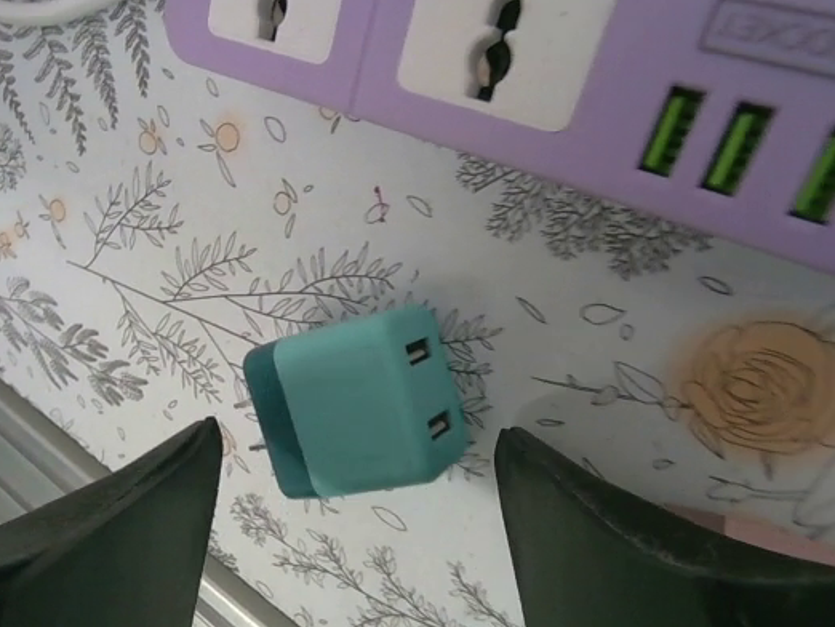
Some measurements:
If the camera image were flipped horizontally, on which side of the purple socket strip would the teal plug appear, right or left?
Right.
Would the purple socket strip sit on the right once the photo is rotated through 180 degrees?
No.
